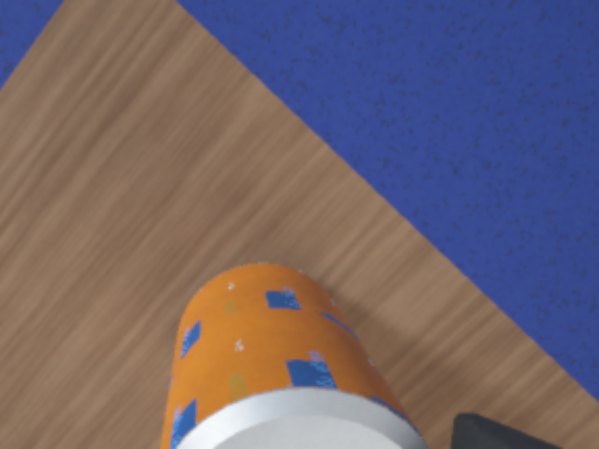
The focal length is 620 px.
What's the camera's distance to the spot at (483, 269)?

25.4 cm

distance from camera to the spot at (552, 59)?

24.4 cm

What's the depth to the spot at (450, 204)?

24.7 cm

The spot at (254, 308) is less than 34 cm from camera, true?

Yes

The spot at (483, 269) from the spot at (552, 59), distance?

7.6 cm

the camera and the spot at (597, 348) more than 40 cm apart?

No

